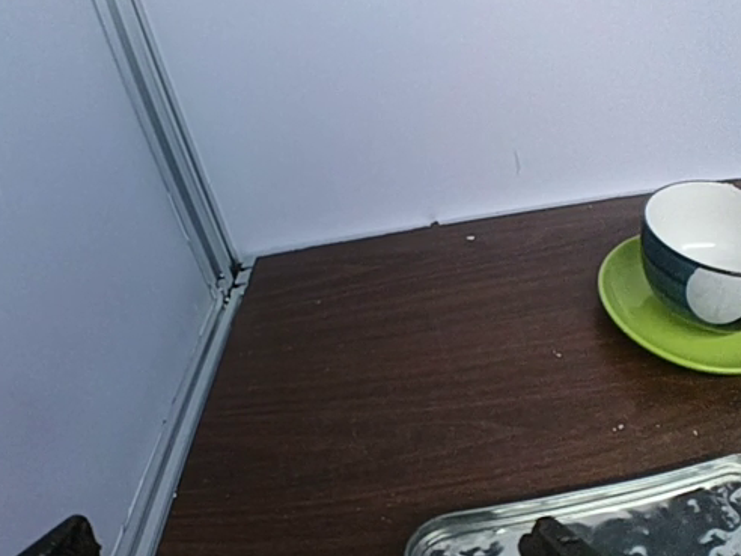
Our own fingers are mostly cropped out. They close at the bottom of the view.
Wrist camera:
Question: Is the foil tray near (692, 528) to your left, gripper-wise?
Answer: no

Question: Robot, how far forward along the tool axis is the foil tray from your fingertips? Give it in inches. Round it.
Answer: 2

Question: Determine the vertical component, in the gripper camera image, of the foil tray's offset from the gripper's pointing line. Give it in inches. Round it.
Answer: down 3

